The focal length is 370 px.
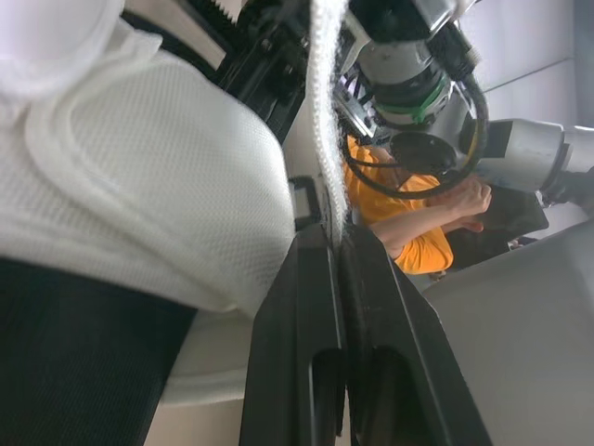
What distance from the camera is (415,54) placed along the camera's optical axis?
0.742 feet

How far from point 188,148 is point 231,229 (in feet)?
0.083

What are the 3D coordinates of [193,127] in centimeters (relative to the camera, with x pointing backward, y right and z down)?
(-9.7, -2.8, -2.5)

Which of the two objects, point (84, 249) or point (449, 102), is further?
point (449, 102)

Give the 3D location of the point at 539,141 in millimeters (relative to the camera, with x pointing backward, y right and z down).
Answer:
(-311, 207, -70)

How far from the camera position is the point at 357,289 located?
65mm

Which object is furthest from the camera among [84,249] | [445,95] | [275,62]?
[445,95]

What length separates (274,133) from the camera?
14.5 cm

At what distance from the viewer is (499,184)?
1.118 ft

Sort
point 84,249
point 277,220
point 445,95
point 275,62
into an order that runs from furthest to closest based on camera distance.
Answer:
point 445,95
point 275,62
point 277,220
point 84,249

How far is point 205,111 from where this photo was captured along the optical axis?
0.334 ft

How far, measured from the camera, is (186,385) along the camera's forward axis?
3.44 inches

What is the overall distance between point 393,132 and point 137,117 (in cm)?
25.6

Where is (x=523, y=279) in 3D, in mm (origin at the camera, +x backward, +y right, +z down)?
(-283, 175, 43)

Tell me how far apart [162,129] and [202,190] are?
1.8 cm

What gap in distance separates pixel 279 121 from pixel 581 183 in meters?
0.298

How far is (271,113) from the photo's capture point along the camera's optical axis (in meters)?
0.145

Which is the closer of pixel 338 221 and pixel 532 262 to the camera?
pixel 338 221

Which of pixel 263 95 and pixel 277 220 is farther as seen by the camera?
pixel 263 95

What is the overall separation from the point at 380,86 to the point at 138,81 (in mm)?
200

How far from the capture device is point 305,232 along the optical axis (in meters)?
0.078

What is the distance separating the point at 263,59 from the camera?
0.462 ft
